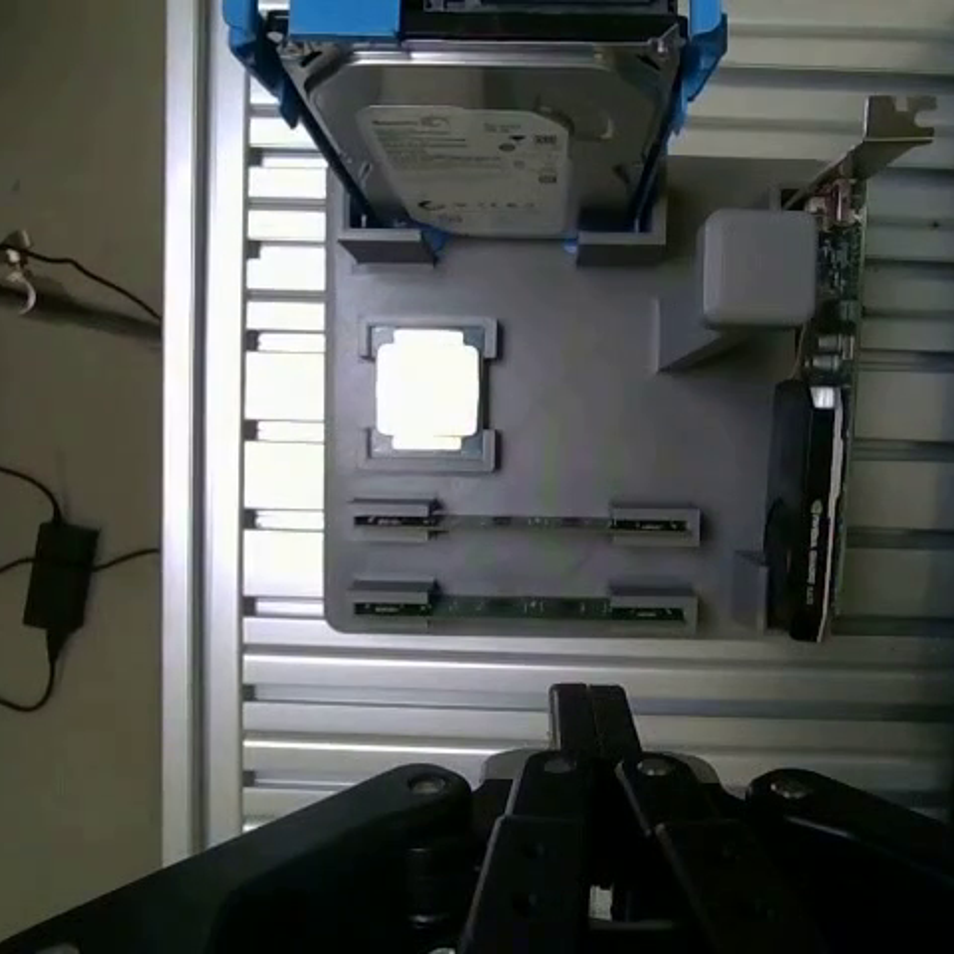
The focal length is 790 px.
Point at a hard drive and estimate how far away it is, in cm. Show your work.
Location: (495, 120)
Endpoints: (291, 119), (680, 119)
Size in the image = 680 - 291 = 389 px
Actual size ≈ 11.0 cm
Depth = focal length × actual size / size in the image = 790 × 11.0 / 389 = 22.3 cm
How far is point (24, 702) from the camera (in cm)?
122.9
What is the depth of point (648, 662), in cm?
34.9
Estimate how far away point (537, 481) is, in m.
0.339
